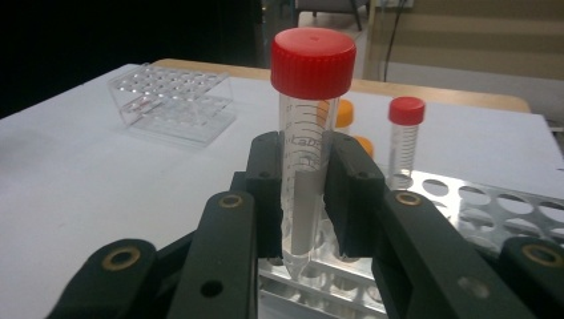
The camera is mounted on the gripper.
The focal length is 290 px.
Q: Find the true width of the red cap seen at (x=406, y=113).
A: It's about 2.0 centimetres across.
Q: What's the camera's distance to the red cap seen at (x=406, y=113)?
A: About 17.2 centimetres.
